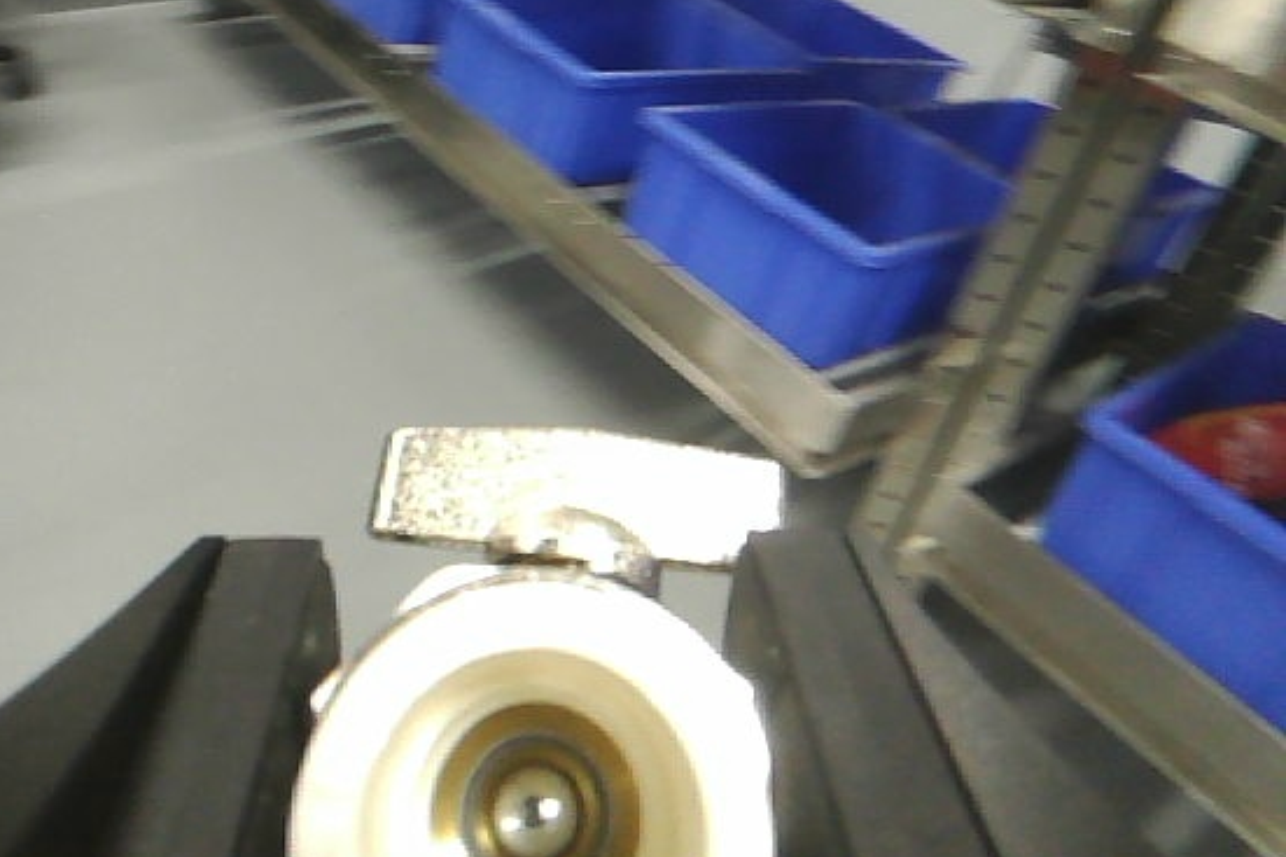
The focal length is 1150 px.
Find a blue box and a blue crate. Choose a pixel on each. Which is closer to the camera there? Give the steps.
Blue box: at (556, 61), depth ≈ 148.2 cm
Blue crate: at (722, 190), depth ≈ 134.3 cm
Compare the depths: 134.3 < 148.2
Answer: blue crate
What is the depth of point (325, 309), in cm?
174.9
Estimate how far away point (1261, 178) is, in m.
1.587
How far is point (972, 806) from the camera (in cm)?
7.9
